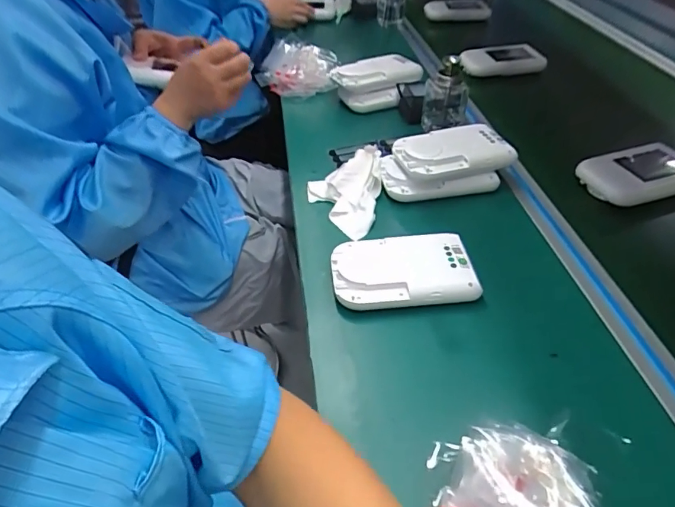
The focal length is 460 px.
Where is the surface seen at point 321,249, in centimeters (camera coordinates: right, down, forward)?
(-1.9, -0.5, 54.3)

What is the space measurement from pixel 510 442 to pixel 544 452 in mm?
25

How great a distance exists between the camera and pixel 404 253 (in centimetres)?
50.7

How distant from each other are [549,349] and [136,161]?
52.4 cm

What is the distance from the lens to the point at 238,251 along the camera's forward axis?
0.840 metres

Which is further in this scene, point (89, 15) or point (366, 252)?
point (89, 15)

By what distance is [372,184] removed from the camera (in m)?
0.635

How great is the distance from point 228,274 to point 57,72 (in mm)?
401

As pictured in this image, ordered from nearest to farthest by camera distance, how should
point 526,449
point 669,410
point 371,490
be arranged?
point 371,490 → point 526,449 → point 669,410

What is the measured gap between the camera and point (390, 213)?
0.606 meters

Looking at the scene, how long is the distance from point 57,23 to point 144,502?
0.537m

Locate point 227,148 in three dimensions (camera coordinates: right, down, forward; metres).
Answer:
(-0.284, -0.272, 1.186)

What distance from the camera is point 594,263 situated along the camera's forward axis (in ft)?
1.726

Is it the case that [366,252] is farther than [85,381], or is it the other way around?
[366,252]

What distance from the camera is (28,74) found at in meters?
0.493

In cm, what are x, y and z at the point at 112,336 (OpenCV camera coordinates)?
(-9.6, 3.5, 19.7)

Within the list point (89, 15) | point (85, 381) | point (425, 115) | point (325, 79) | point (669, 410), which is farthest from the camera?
point (325, 79)

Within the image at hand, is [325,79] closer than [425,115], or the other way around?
[425,115]

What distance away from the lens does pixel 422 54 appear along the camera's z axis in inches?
37.09

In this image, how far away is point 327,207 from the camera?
615 mm

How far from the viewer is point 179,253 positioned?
30.73 inches

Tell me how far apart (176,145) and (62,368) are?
1.529 feet

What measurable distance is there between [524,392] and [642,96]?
1000mm
